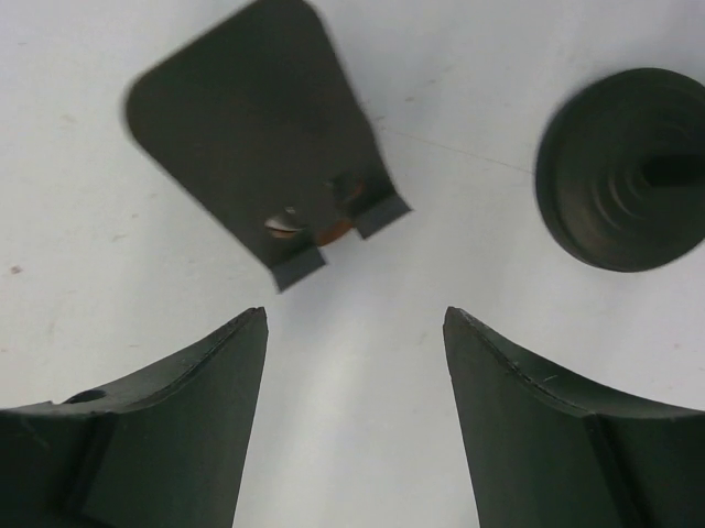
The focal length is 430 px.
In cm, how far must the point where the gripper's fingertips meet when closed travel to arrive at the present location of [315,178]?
5.9

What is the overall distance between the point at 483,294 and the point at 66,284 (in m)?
0.235

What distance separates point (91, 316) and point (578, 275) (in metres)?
0.282

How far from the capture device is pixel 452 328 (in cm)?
13.5

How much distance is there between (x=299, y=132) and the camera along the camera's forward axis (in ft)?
0.503

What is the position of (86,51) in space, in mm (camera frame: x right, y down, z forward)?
(-139, -111, 218)

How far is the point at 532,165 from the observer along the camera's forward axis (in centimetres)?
24.4

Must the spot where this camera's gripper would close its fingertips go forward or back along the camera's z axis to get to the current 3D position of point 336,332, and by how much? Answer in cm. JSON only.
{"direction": "forward", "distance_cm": 10.0}

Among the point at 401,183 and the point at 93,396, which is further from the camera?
the point at 401,183

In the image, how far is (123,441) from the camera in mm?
60

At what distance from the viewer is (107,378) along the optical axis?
0.800 ft

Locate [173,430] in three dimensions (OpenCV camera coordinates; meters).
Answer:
(-0.032, 0.029, 0.075)

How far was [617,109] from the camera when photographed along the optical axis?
229 mm

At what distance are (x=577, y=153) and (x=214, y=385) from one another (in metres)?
0.222

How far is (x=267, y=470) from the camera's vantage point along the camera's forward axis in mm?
259

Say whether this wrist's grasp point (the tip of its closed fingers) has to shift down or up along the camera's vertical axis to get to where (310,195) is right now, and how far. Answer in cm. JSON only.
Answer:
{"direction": "up", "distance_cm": 4.6}

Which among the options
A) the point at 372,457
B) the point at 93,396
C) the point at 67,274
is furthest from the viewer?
the point at 372,457

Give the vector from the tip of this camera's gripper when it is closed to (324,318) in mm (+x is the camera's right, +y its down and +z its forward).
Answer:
(-18, 13, 99)

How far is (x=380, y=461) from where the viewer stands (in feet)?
0.866

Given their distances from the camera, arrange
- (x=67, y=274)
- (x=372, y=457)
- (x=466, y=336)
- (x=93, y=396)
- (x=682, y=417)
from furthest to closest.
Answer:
(x=372, y=457) > (x=67, y=274) > (x=466, y=336) > (x=93, y=396) > (x=682, y=417)

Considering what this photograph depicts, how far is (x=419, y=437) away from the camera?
0.864 ft

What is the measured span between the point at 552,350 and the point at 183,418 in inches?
9.37

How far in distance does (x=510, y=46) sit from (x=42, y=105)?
0.250m

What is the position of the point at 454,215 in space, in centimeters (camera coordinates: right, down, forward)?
(5.5, -3.0, 24.5)

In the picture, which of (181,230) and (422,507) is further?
(422,507)

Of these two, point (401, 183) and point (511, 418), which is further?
point (401, 183)

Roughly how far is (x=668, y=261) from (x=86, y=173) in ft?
1.072
